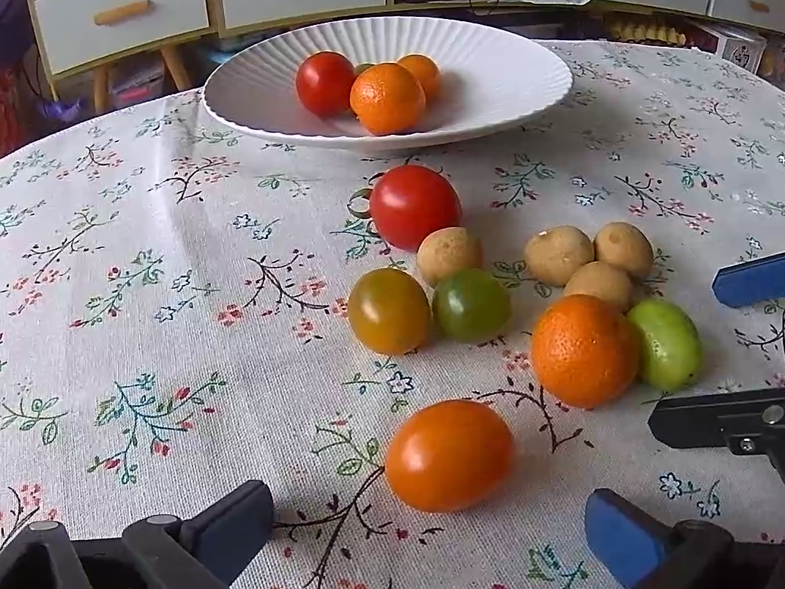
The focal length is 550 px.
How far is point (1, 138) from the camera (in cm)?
86.1
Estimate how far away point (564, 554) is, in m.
0.142
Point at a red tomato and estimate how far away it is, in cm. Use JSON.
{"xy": [325, 78], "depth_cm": 26.0}
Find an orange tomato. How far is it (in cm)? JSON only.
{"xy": [447, 458], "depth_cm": 13.3}
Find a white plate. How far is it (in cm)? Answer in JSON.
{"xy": [500, 78], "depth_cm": 29.7}
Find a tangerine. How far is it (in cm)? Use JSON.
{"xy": [585, 349], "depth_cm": 15.7}
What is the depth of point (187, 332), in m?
0.194
